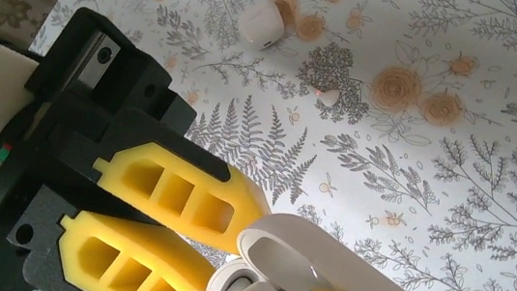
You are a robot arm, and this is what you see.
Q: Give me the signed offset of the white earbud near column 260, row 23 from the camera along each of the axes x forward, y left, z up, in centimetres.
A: [37.1, -0.2, 13.8]
